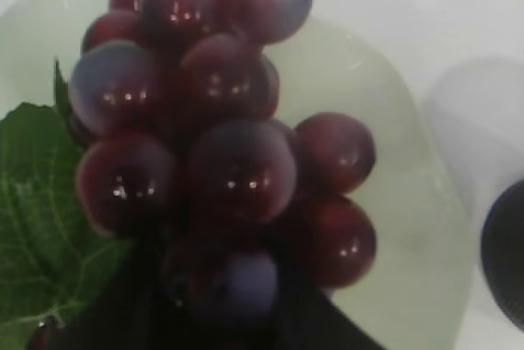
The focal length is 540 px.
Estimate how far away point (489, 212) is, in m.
0.261
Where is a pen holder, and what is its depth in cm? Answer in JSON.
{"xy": [517, 256], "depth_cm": 23.2}
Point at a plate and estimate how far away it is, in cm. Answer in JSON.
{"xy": [372, 97], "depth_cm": 26.9}
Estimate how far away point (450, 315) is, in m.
0.248
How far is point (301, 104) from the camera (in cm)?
26.5
